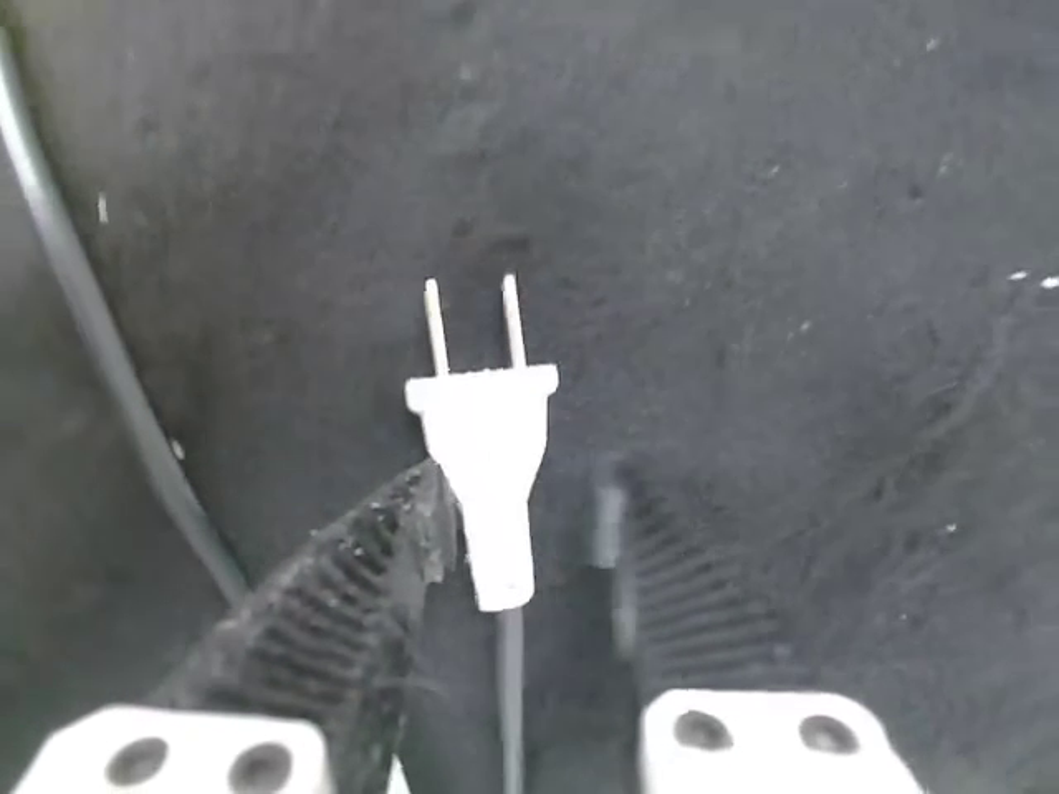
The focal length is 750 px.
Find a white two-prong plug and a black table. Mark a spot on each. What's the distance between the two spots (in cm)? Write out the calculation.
White two-prong plug: at (483, 434), depth ≈ 11.7 cm
Black table: at (795, 199), depth ≈ 12.5 cm
Offset across the image ≈ 6.4 cm
Depth offset = 12.5 − 11.7 = 0.8 cm
Total distance = √(offset across the image² + depth offset²) = √(6.4² + 0.8²) = 6.4 cm
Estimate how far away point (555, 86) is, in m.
0.119
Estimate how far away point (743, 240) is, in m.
0.126
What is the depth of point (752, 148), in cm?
12.3
